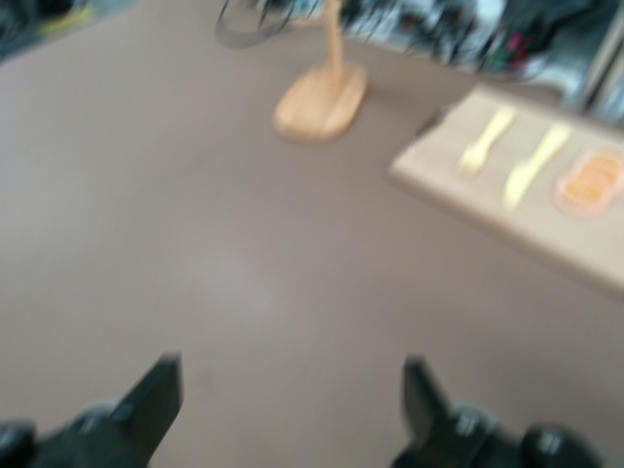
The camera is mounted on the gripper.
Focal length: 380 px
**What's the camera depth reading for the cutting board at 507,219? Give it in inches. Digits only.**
17.9

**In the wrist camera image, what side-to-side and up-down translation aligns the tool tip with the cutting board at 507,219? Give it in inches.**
right: 9.5 / up: 2.3

